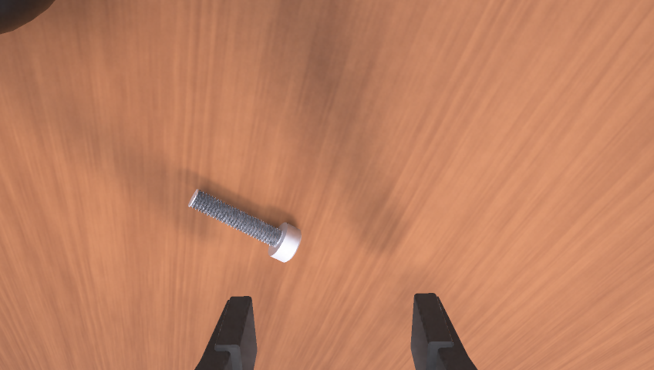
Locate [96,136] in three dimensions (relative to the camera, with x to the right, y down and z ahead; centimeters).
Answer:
(-6.3, -1.3, 12.2)

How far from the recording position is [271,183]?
0.425ft

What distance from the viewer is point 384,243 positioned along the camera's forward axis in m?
0.144

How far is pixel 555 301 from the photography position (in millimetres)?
159

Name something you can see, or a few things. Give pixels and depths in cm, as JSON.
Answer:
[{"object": "bolt", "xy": [277, 237], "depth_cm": 13.5}]

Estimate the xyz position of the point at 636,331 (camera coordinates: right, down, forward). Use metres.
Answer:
(0.117, 0.056, 0.168)

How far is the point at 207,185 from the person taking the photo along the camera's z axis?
132mm

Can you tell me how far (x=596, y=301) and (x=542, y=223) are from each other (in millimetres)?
50

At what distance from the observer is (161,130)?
0.391ft

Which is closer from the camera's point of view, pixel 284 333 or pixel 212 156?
pixel 212 156

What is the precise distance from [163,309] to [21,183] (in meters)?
0.074

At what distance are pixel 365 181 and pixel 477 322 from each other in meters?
0.085

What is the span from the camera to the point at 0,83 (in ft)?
0.370

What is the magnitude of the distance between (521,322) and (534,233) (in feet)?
0.170

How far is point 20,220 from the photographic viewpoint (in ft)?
0.492

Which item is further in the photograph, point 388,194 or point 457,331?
point 457,331

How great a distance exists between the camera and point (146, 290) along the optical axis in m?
0.174
